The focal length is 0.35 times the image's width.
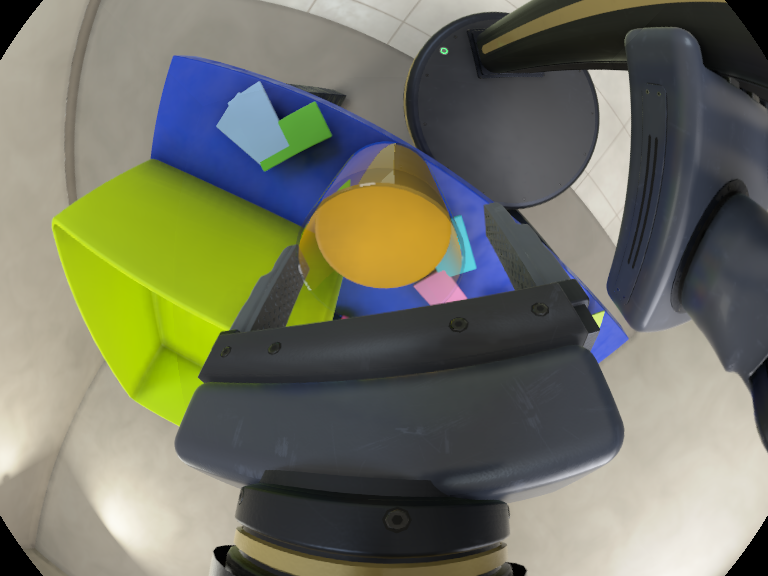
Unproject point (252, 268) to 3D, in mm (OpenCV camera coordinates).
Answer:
(-102, -15, 192)

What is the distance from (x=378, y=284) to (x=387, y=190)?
70mm

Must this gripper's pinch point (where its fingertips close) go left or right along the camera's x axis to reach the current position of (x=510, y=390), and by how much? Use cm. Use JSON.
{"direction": "right", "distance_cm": 2.0}

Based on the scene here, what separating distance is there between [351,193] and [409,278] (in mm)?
72

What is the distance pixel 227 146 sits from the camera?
210 mm

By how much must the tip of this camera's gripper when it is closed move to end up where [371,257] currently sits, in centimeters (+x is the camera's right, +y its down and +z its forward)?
(-1.2, 0.9, 2.5)

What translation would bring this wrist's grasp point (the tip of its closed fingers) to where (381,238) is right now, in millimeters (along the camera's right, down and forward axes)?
(-5, -2, 16)

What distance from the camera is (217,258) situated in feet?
0.583

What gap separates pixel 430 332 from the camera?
62 mm

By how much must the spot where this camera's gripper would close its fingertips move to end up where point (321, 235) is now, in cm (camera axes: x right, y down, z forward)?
(-4.4, -0.5, 1.6)

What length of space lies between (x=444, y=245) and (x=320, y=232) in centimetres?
8.1

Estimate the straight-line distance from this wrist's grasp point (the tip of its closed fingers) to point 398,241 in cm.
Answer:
1.8

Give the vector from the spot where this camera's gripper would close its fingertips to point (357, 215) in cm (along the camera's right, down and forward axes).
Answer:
(-2.0, -1.5, 0.6)

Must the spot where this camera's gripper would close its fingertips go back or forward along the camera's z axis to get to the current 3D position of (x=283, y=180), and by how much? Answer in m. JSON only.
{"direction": "forward", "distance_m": 0.082}

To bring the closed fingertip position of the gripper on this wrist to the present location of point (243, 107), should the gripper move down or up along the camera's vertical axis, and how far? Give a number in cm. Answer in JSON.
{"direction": "up", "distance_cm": 12.2}

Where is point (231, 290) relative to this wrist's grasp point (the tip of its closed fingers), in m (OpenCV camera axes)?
(-0.110, 0.031, 0.014)

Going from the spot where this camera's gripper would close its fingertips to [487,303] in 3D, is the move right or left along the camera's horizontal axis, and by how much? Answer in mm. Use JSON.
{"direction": "right", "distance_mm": 23}

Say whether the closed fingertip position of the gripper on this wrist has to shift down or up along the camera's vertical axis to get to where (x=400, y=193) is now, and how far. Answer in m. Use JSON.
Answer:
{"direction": "up", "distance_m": 0.026}

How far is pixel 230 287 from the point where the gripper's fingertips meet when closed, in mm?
116

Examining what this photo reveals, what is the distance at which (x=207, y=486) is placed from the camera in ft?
5.394
